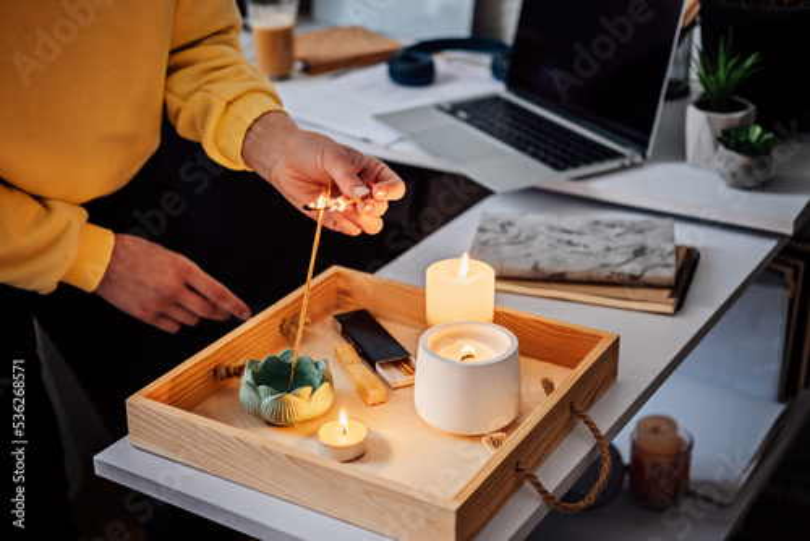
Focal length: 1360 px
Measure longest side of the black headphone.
I'd put the black headphone at 0.5 feet.

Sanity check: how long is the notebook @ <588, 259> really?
My estimate is 0.7 feet.

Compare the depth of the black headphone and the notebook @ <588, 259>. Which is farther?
Looks like the black headphone.

